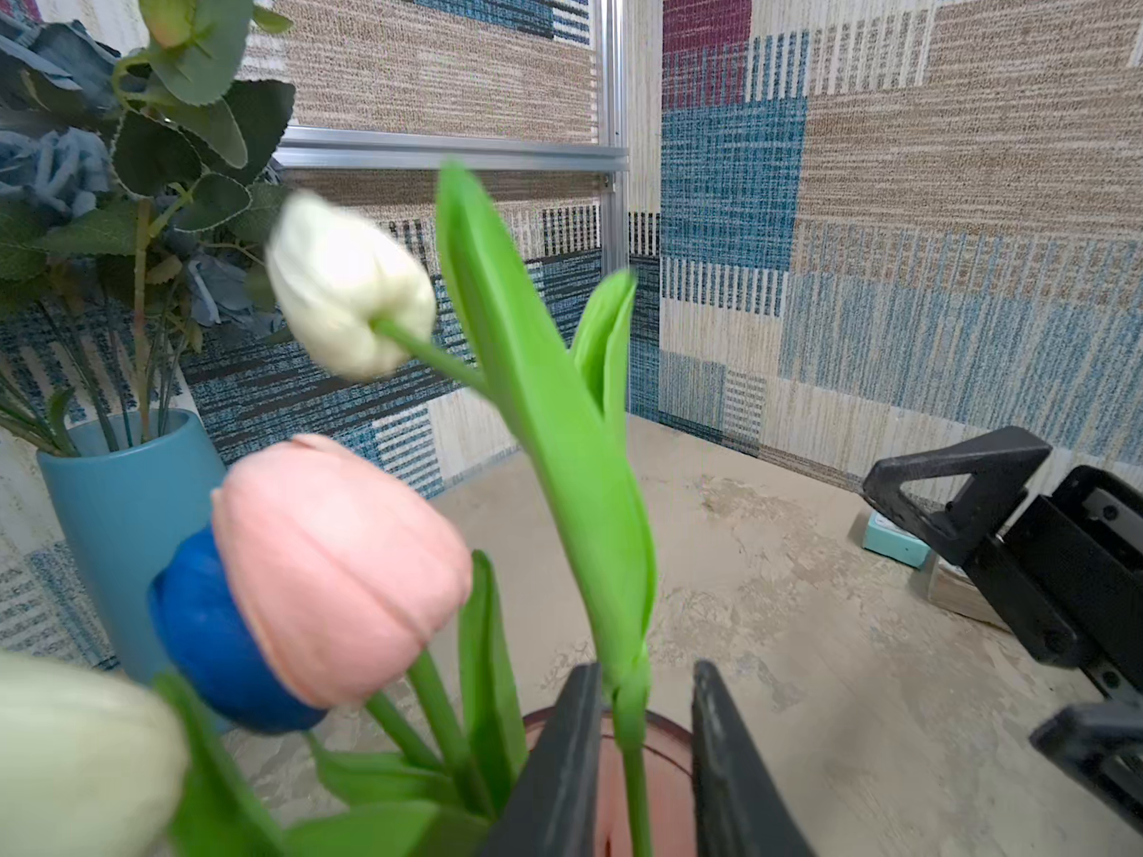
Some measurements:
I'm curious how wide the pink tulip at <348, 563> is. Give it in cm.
4.1
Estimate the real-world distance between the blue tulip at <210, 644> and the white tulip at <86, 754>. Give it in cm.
3.1
